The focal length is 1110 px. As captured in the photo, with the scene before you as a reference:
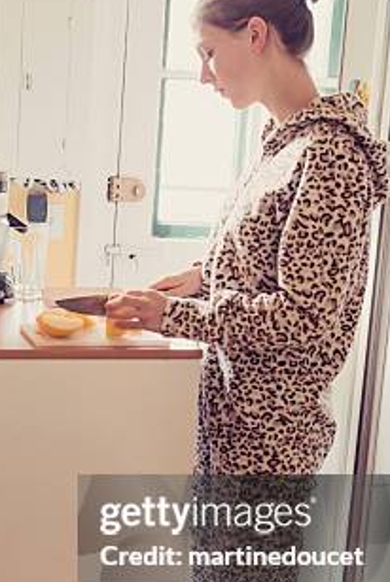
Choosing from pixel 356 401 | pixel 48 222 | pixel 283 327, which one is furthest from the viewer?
pixel 48 222

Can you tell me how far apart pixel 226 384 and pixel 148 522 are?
0.89 ft

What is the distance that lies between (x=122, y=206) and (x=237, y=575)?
159 centimetres

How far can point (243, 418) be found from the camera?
1801 mm

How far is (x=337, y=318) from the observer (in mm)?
1731

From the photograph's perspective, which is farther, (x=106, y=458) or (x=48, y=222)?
(x=48, y=222)

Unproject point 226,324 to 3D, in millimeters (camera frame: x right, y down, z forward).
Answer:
(48, 52, 1724)

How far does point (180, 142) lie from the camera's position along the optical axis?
3.29m

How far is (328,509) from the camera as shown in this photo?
7.90 feet

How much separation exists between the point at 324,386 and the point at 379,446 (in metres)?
0.46

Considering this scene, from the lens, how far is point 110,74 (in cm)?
318

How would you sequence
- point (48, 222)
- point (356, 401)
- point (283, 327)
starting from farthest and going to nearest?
point (48, 222), point (356, 401), point (283, 327)

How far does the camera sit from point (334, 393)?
2496 millimetres

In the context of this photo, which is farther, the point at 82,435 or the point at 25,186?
the point at 25,186

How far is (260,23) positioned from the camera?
5.87ft

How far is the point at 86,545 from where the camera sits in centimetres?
181

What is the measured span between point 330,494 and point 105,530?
0.76 meters

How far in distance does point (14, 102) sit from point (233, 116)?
26.2 inches

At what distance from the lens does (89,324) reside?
74.6 inches

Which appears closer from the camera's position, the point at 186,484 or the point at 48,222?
the point at 186,484

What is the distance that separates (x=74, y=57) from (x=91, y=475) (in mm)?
1630

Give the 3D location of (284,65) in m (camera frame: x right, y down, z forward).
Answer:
(0.15, -0.37, 1.83)

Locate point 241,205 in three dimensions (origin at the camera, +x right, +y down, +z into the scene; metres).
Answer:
(0.08, -0.14, 1.85)
